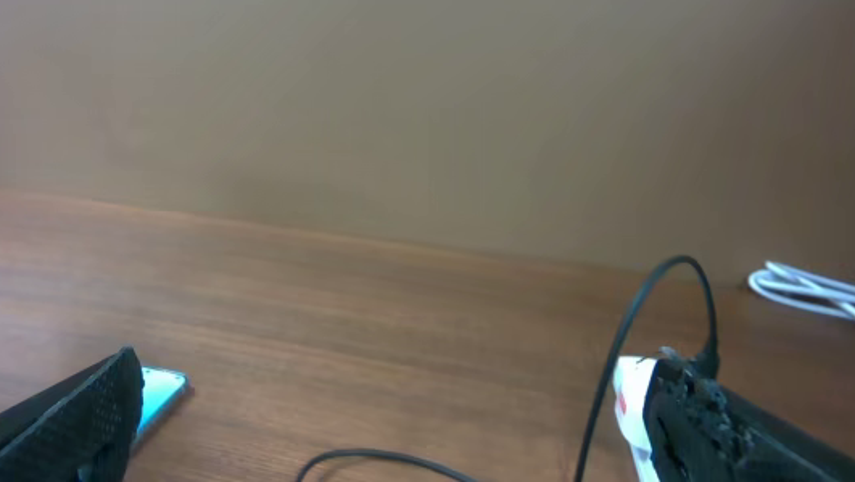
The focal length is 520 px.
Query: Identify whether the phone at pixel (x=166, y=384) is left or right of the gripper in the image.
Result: left
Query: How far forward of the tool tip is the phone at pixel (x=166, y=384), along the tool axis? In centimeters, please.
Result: 21.6cm
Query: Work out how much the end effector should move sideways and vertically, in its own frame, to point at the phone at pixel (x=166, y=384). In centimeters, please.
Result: left: 17.0cm; down: 21.8cm
